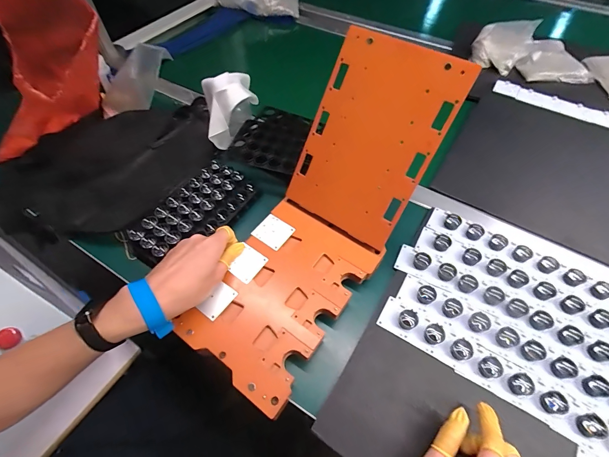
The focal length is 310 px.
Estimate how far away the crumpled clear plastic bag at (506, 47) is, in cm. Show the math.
Endpoints: (470, 59), (542, 20)
Actual size ~ 19.4 cm
Size in the image = sqrt((542 - 470)**2 + (59 - 20)**2) = 82 px
Distance = focal length * actual size / size in the image = 310 * 19.4 / 82 = 73.3 cm
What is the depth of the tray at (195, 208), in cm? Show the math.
Endpoints: (133, 256), (242, 173)
Actual size ~ 20.9 cm
Size in the image = sqrt((242 - 133)**2 + (256 - 173)**2) = 137 px
Distance = focal length * actual size / size in the image = 310 * 20.9 / 137 = 47.3 cm
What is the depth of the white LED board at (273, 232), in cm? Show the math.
Endpoints: (260, 223), (286, 241)
Actual size ~ 4.5 cm
Size in the image = sqrt((286 - 260)**2 + (241 - 223)**2) = 32 px
Distance = focal length * actual size / size in the image = 310 * 4.5 / 32 = 43.6 cm
